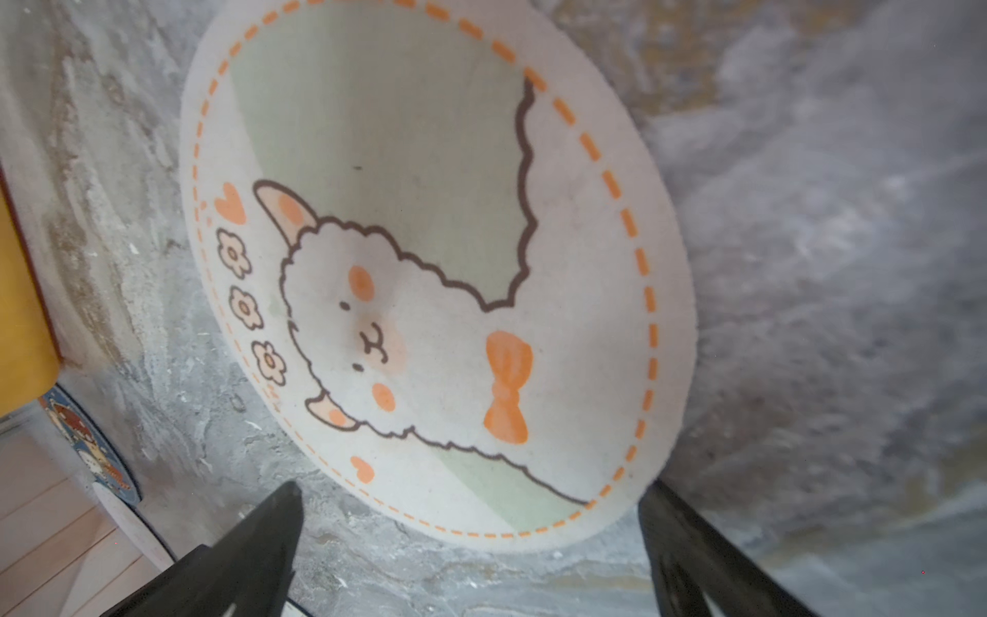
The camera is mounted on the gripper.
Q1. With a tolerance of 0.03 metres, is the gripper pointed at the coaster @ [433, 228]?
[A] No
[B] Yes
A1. A

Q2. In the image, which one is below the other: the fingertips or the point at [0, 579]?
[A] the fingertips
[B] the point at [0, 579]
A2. B

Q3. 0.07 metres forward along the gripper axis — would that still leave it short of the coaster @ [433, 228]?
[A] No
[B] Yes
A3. A

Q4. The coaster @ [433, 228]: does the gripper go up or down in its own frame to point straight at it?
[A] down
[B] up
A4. B

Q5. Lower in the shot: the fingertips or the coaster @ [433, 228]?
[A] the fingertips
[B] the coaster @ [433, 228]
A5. A

